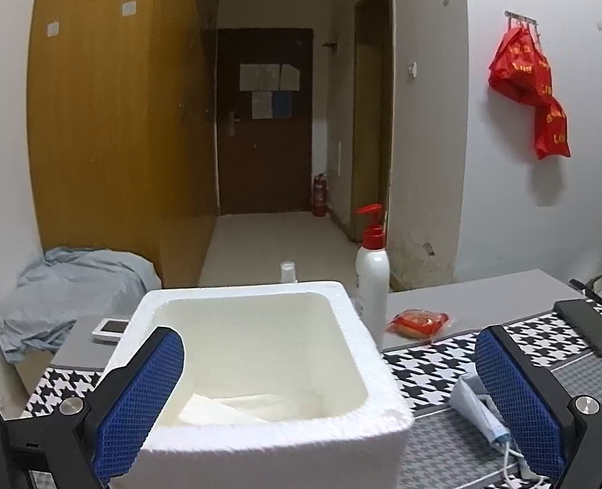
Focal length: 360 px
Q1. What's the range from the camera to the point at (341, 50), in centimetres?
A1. 302.5 centimetres.

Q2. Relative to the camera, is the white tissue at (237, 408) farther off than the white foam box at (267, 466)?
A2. Yes.

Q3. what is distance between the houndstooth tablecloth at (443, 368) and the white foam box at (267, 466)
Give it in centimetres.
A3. 34.6 centimetres.

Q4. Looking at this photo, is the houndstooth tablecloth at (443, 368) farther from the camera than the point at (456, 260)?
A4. No.

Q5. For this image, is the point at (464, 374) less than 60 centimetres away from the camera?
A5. Yes.

